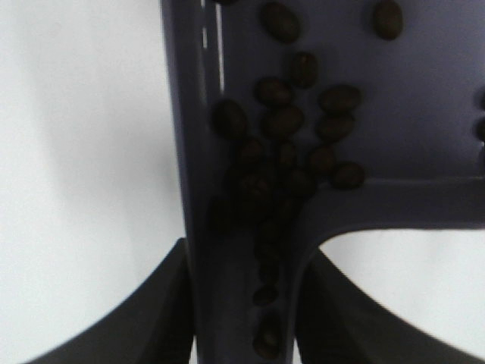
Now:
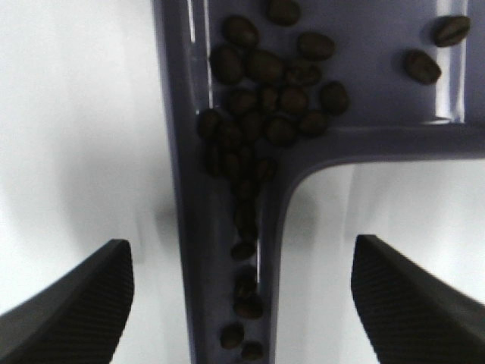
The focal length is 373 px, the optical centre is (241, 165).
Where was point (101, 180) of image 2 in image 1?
[130, 154]
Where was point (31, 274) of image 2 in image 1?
[65, 236]
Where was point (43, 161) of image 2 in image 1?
[84, 137]
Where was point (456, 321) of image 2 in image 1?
on the gripper
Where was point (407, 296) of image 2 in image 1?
on the gripper
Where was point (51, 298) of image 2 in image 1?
on the gripper
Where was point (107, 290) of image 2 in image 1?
on the gripper
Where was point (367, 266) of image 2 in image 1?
on the gripper
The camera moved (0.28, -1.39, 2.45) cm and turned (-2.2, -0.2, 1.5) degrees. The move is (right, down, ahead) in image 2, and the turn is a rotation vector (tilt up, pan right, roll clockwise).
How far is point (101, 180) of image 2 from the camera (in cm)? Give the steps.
In image 1: (130, 154)
Lens distortion: small
Without the rotation = (130, 154) rotated by (2.2, 0.2, -1.5) degrees = (131, 143)
Parallax in y = 143 - 180 = -37 px
Pixels from centre = 143 - 165 = -22 px
Depth = (focal length × move down - pixels from centre × move ahead) / parallax = (373 × (-1.39) - (-22) × 2.45) / (-37) = (-518.47 - (-53.9)) / (-37) = -464.57 / (-37) = 12.6 cm
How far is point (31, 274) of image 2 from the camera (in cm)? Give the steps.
In image 1: (65, 236)
Lens distortion: small
Without the rotation = (65, 236) rotated by (2.2, 0.2, -1.5) degrees = (69, 226)
Parallax in y = 226 - 274 = -48 px
Pixels from centre = 226 - 165 = 61 px
Depth = (focal length × move down - pixels from centre × move ahead) / parallax = (373 × (-1.39) - 61 × 2.45) / (-48) = (-518.47 - 149.45) / (-48) = -667.92 / (-48) = 13.9 cm
